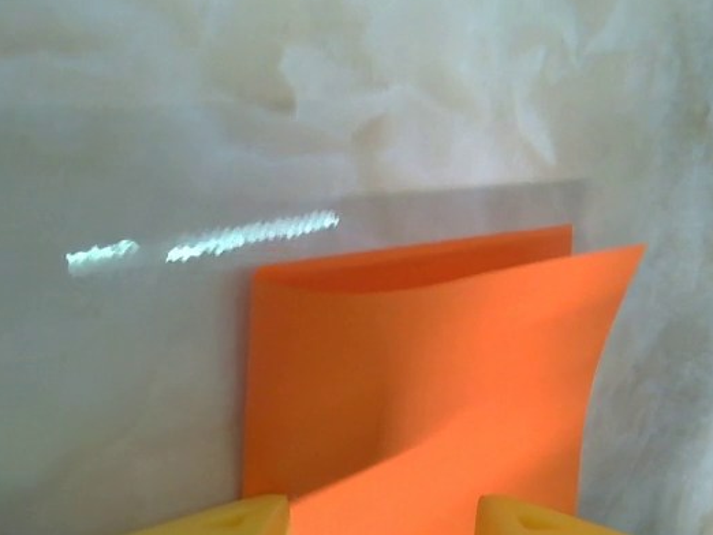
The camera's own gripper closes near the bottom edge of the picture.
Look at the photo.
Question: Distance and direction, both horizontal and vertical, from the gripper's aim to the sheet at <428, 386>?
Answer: 0.4 in to the right; 0.5 in up

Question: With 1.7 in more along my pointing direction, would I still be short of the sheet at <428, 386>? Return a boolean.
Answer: false

